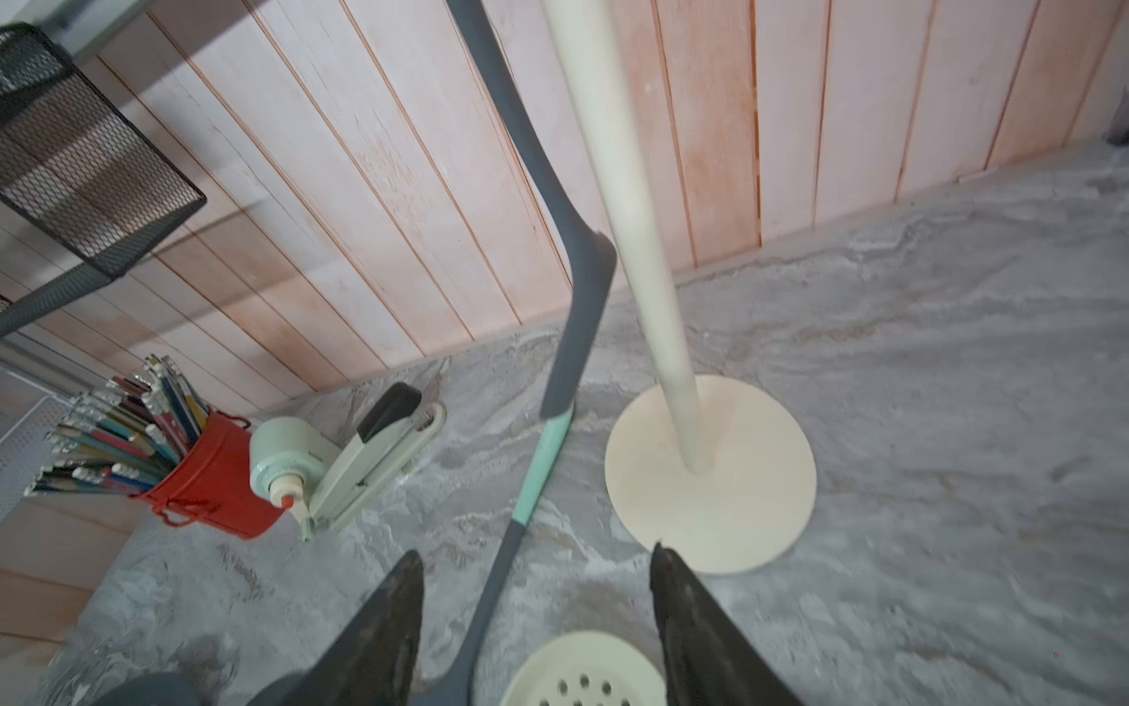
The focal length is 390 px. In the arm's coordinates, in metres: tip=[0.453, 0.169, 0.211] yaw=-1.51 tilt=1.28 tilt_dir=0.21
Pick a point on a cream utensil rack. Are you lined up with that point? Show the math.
Cream utensil rack: pixel (637, 244)
Where the gripper would land if it went straight down: (690, 687)
Gap right in the picture ≈ 0.040 m (measured parallel to the ground, though from here the point appears left of the landing spot)
Gap up in the picture ≈ 0.100 m
Picture right, in the arm's axes = (cos(yaw), sin(yaw)) = (cos(-1.51), sin(-1.51)) = (0.061, -0.998)
Picture up, in the arm's axes = (-sin(yaw), cos(yaw)) = (0.998, 0.061)
Move = gap right × picture right + gap up × picture up = 0.040 × (0.061, -0.998) + 0.100 × (0.998, 0.061) = (0.102, -0.034) m
New position = tip + move = (0.453, 0.169) + (0.102, -0.034) = (0.555, 0.135) m
Length of the move = √(0.102² + (-0.034)²) = 0.108 m
Lined up (within 0.02 m)? 0.108 ≥ 0.02, so no
